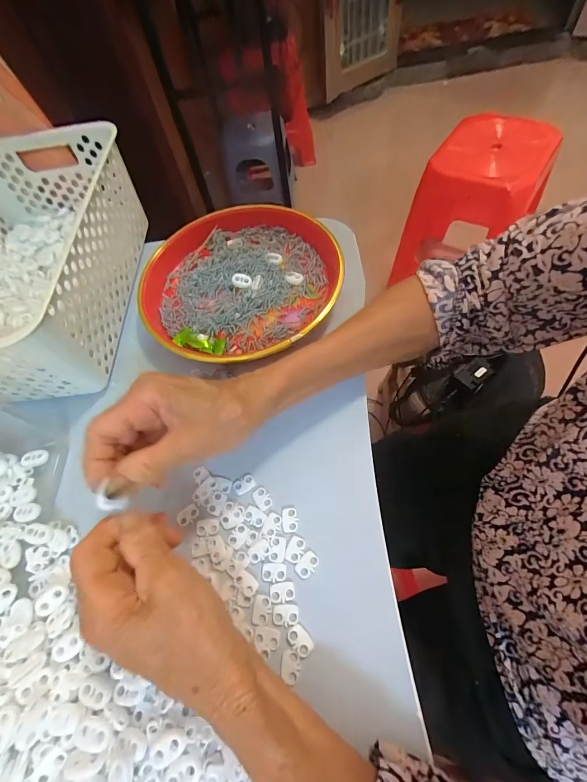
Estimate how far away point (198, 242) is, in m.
0.375
